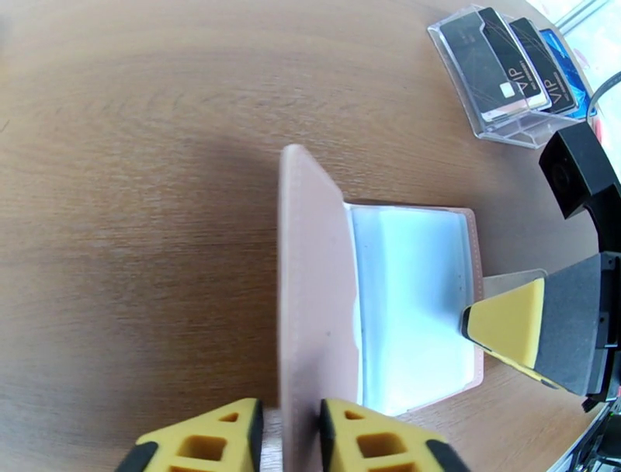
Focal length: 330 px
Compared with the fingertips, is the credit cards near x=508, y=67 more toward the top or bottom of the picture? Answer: Top.
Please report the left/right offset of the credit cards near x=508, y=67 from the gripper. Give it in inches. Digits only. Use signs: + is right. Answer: +5.7
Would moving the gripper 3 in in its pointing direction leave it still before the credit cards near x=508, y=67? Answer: Yes.
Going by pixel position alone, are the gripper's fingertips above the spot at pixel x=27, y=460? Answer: Yes.
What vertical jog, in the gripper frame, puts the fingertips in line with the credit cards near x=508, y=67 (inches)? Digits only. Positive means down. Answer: -4.7
